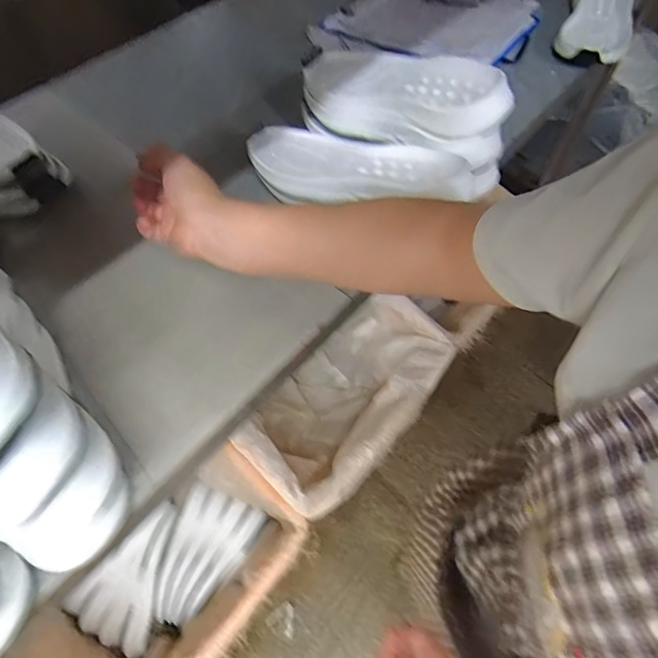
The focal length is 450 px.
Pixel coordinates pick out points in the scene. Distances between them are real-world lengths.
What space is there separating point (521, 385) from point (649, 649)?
53.06 inches

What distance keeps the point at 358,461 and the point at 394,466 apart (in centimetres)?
54.0

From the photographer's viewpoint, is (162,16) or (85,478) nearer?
(85,478)

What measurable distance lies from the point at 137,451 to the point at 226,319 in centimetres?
15.2

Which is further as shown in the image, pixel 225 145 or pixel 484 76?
pixel 225 145

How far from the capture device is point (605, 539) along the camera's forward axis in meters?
0.202

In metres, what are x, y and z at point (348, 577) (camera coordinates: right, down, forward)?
(0.051, 0.652, 1.176)

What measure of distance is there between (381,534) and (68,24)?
1.955m

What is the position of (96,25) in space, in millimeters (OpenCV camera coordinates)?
(-814, -1066, 1569)

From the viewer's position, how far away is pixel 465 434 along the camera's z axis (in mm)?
1390

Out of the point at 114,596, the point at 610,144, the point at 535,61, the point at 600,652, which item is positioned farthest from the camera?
the point at 610,144

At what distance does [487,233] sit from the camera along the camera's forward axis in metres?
0.293

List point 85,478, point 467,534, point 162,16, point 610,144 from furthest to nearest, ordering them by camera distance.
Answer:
point 162,16
point 610,144
point 467,534
point 85,478

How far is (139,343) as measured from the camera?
0.444m

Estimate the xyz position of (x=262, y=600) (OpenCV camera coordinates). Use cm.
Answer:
(-11.0, 44.9, 74.1)

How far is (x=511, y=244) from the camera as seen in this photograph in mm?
281

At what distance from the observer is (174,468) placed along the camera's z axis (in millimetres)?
398

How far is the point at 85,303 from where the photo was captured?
18.49 inches

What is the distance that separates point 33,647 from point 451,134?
3.346 ft

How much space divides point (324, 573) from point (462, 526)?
858 mm

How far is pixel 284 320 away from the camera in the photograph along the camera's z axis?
46.8 centimetres

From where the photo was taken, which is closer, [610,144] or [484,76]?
[484,76]

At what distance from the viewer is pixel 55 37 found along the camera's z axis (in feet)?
5.155
